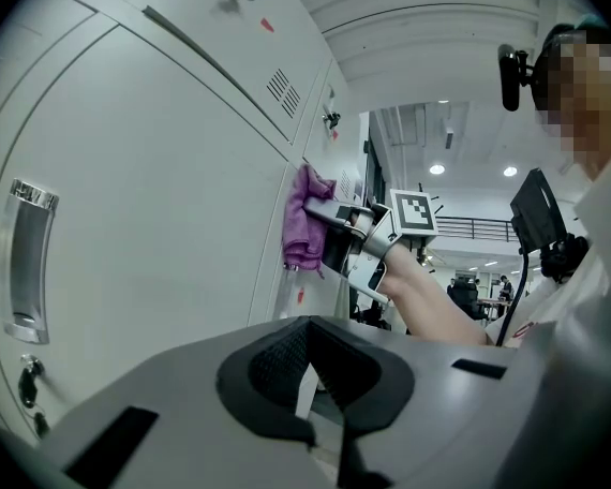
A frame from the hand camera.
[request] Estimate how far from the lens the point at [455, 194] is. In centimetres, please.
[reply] 435.3cm, roughly.
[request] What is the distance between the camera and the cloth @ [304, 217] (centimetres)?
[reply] Approximately 23.8cm.
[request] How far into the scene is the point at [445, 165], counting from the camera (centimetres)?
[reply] That's 386.9cm.
